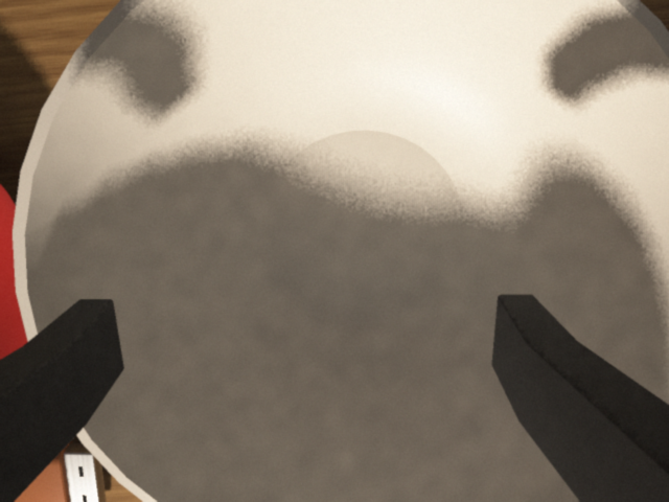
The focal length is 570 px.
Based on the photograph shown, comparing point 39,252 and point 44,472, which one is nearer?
point 39,252

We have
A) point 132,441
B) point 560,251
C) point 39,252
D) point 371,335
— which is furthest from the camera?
point 371,335

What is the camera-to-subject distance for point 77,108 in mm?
137

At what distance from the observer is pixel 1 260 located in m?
0.20

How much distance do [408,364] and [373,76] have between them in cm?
10.6

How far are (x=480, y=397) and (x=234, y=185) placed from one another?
0.12m

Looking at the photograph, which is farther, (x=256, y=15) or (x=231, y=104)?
(x=231, y=104)

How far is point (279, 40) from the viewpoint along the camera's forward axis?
0.17 metres

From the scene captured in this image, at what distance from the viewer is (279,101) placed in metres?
0.18

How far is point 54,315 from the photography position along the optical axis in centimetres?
15.5

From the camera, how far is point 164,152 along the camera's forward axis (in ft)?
0.57

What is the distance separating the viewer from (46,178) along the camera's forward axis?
0.462ft

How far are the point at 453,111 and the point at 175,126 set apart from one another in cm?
8.9

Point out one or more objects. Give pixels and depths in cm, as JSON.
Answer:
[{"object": "plug", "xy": [68, 478], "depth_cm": 23.3}, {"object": "bowl", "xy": [347, 233], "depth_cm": 20.6}]

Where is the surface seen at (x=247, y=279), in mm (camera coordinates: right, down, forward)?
(-32, 11, 209)

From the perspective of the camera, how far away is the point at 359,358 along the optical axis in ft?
0.72

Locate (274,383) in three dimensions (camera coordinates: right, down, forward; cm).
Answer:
(-2.2, 4.9, 21.1)

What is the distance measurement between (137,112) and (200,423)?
103 millimetres
